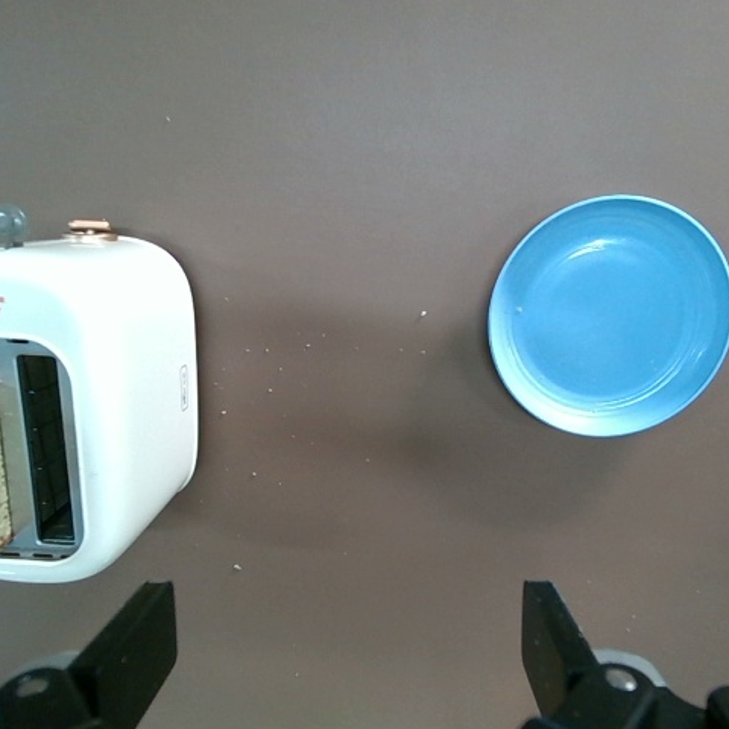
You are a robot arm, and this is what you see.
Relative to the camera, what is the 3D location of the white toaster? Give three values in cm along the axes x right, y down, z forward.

(-16.9, 1.6, 37.8)

